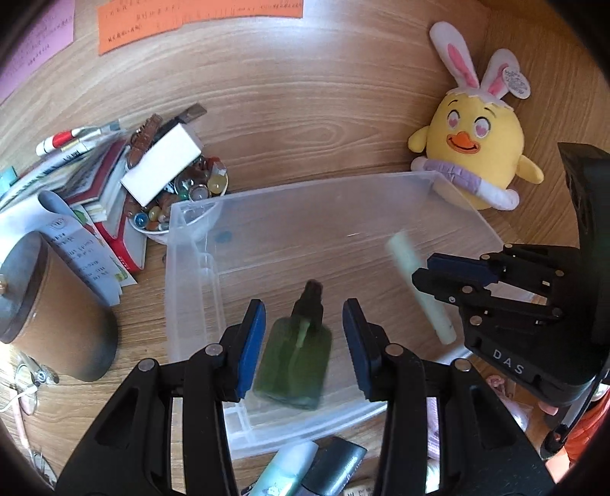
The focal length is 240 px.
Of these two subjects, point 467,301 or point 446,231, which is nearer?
point 467,301

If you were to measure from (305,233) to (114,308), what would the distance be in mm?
211

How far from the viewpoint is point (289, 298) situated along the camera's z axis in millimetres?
197

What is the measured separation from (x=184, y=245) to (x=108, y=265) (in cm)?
9.7

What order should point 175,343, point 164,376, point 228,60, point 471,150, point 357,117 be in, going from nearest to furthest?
point 164,376, point 175,343, point 228,60, point 471,150, point 357,117

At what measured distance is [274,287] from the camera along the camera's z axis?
0.20 m

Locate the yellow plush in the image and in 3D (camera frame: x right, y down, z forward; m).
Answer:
(477, 152), at (0.211, -0.116, 0.214)

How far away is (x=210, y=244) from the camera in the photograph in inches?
7.76

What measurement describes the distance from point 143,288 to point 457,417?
0.821ft

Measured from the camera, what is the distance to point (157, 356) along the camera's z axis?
15.1 centimetres

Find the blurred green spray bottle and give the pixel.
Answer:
[293, 366]

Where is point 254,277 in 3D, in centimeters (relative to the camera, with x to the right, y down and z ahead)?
(-4.6, 2.7, 20.6)

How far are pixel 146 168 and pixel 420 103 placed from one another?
0.36 meters

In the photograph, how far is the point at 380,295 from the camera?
0.663ft

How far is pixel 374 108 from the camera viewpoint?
10.49 inches

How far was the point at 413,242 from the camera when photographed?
0.800 feet

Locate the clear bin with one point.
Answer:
(191, 289)

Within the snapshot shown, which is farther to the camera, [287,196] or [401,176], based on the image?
[401,176]

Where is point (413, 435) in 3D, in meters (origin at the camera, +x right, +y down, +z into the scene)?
(0.026, 0.045, 0.038)

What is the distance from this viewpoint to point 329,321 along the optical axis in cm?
18.5
